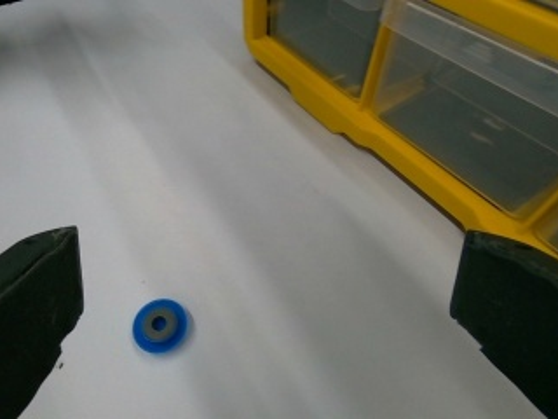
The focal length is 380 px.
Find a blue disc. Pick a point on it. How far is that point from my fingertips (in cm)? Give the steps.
Where the fingertips would meet: at (257, 231), depth ~ 11.2 cm
Blue disc: at (163, 320), depth ~ 20.6 cm
Ahead = object depth - fingertip depth = 20.6 - 11.2 = 9.4 cm
Right of the fingertips ~ -4.4 cm
Down from the fingertips ~ 5.4 cm
Straight-line distance = sqrt(ahead**2 + right**2 + down**2) = sqrt(9.4**2 + (-4.4)**2 + 5.4**2) = 11.7 cm
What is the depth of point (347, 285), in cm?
21.3
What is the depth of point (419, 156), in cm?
23.7
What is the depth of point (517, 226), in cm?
20.2
